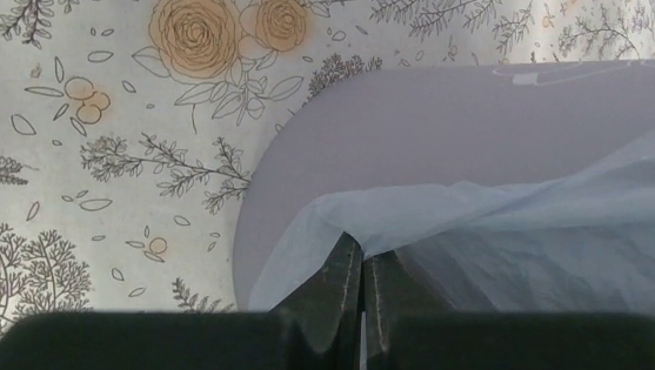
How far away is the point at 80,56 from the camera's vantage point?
19.2 centimetres

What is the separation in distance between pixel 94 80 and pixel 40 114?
0.02 meters

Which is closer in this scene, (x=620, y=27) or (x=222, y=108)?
(x=222, y=108)

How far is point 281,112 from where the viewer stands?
247mm

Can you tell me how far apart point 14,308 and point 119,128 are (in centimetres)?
7.7

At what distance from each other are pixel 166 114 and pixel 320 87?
0.257 feet

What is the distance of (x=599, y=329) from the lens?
32 millimetres

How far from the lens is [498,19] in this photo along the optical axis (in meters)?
0.33

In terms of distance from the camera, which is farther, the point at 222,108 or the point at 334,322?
the point at 222,108

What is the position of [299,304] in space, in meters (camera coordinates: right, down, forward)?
(-0.005, 0.021, 0.089)

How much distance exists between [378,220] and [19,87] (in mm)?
138

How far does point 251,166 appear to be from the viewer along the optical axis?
0.24 m

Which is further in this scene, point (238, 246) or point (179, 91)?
point (238, 246)

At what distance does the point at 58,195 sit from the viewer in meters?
0.20

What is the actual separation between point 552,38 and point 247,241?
28.0cm

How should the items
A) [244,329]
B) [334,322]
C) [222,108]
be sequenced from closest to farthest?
[244,329]
[334,322]
[222,108]

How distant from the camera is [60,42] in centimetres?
18.8

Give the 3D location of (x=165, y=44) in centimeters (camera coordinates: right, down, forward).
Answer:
(-6.5, -5.7, 20.9)

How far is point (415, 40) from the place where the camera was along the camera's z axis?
287 millimetres

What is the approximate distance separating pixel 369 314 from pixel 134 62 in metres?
0.16

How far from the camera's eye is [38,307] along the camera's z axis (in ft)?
0.67

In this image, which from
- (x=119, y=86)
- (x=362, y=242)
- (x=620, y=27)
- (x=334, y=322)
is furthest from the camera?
(x=620, y=27)

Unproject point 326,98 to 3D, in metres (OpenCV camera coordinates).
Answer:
(0.000, -0.042, 0.243)
